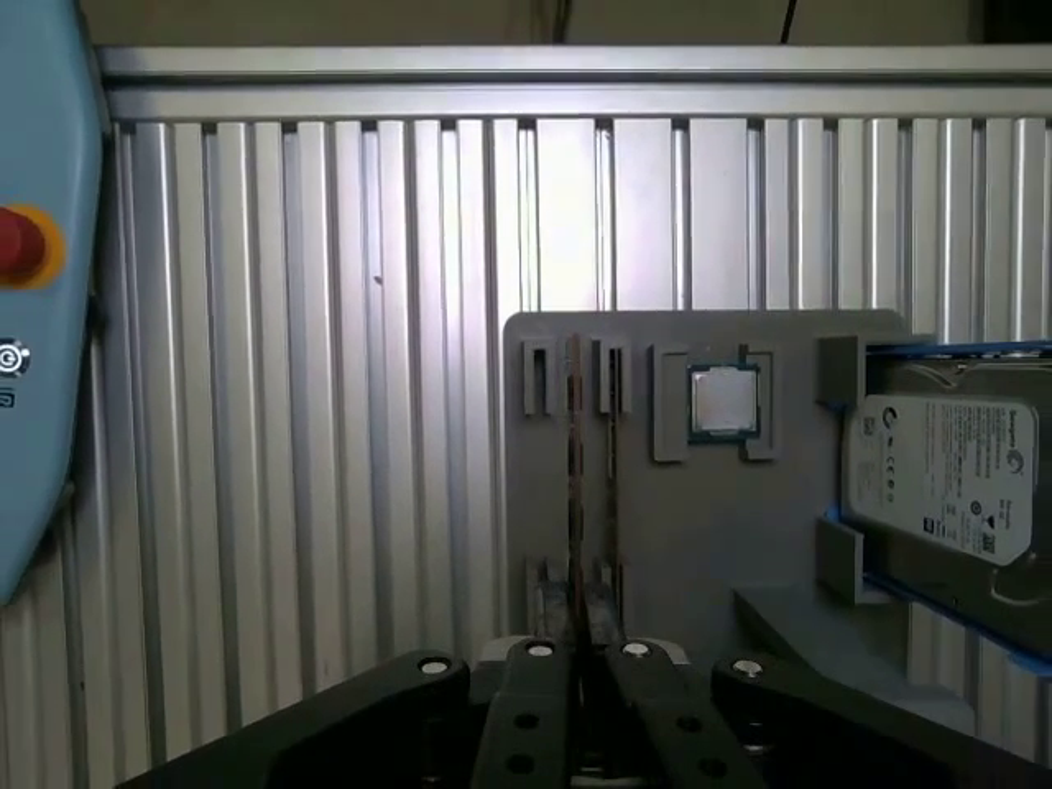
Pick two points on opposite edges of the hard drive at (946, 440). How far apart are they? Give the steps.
True size ≈ 10.5 cm
Opposite edges: (946, 347), (946, 612)
Apparent size = 612 − 347 = 265 px
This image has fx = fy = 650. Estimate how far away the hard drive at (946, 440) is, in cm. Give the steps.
Distance = focal length × true size / apparent size = 650 × 10.5 / 265 = 25.8 cm
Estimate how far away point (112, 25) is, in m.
0.331
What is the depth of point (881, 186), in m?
0.332
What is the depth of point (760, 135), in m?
0.334
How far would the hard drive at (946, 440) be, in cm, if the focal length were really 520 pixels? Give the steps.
Distance = focal length × true size / apparent size = 520 × 10.5 / 265 = 20.6 cm
